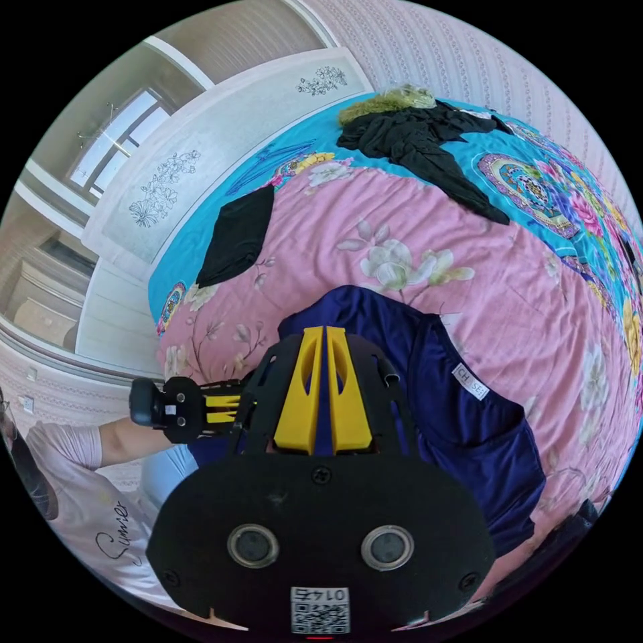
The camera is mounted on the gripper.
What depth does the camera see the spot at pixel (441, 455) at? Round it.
7 inches.
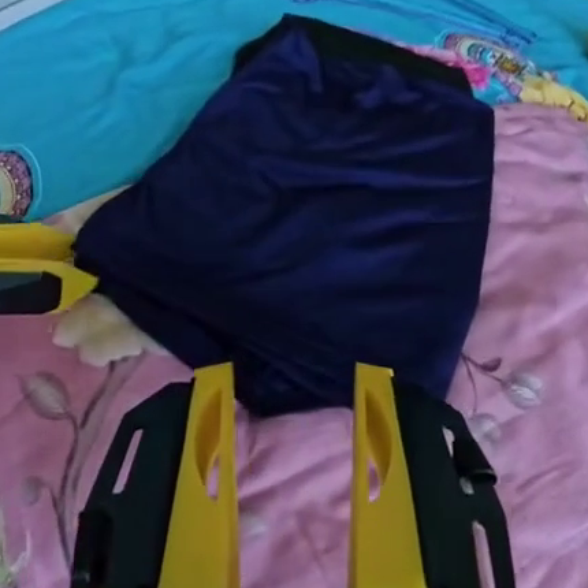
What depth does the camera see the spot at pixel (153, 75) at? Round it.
13 inches.
